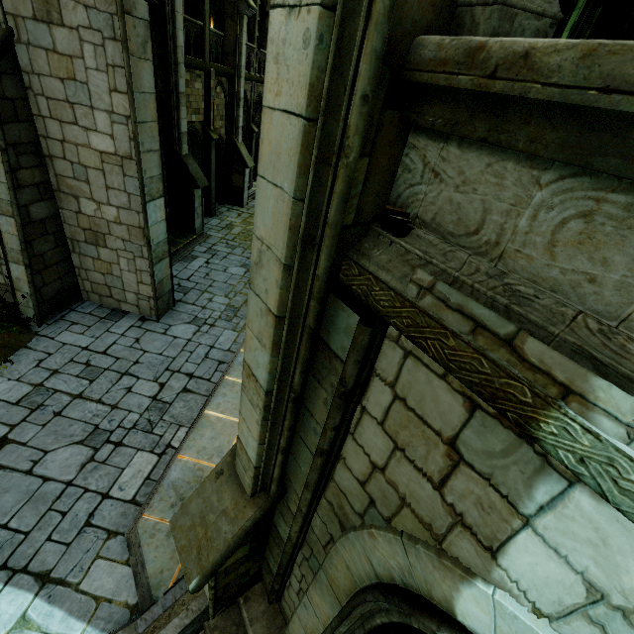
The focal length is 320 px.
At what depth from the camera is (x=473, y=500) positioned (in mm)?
1436

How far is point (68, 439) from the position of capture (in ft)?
21.0

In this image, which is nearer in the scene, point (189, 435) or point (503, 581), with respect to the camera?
point (503, 581)

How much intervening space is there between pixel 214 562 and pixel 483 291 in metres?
3.55

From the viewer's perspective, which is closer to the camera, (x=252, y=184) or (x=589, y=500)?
(x=589, y=500)

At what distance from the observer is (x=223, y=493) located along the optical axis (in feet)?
11.0

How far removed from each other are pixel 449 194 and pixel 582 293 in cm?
67

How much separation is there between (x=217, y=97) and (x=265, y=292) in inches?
704

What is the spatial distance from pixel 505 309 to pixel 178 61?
48.2 feet

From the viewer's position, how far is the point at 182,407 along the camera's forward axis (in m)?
7.49

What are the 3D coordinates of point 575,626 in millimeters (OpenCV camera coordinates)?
(962, 1154, 1182)

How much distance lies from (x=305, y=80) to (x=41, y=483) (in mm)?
7696

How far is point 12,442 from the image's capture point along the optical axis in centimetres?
616

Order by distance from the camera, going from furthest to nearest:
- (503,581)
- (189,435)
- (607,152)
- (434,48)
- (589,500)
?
1. (189,435)
2. (503,581)
3. (434,48)
4. (589,500)
5. (607,152)

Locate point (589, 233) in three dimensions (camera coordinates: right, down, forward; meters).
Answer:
(0.93, -0.28, 1.08)

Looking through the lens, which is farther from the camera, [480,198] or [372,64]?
[480,198]

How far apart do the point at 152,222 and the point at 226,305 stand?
371 cm

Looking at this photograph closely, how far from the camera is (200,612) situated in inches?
165

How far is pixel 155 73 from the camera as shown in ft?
22.9

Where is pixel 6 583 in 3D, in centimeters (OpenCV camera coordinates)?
(-450, 387, 459)

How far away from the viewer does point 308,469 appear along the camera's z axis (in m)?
2.60

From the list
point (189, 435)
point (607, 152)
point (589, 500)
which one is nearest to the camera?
point (607, 152)

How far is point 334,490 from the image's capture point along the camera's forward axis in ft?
8.06
